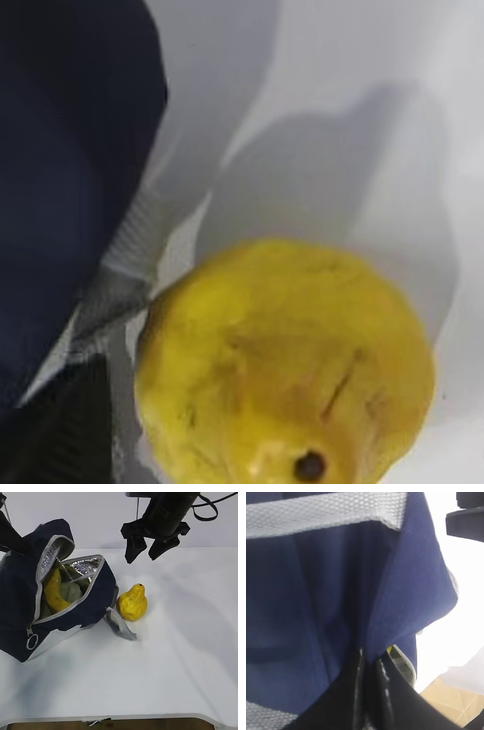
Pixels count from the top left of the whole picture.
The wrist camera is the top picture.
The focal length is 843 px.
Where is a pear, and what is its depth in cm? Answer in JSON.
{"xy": [283, 372], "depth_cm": 19.5}
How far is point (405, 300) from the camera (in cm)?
24.5
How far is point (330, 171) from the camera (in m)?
0.26
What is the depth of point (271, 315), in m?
0.21
